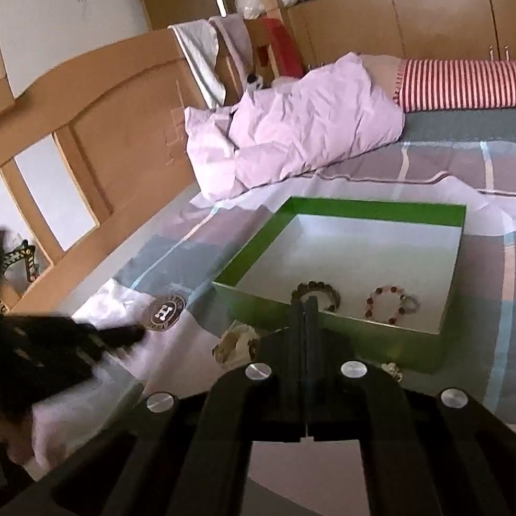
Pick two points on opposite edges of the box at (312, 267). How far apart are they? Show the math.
Actual size ≈ 28.4 cm
Edges: (234, 256), (450, 289)
Size in pixels = √((450 − 234)² + (289 − 256)²) = 219 px
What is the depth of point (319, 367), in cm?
8.5
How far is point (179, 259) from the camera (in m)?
0.584
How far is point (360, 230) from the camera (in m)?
0.483
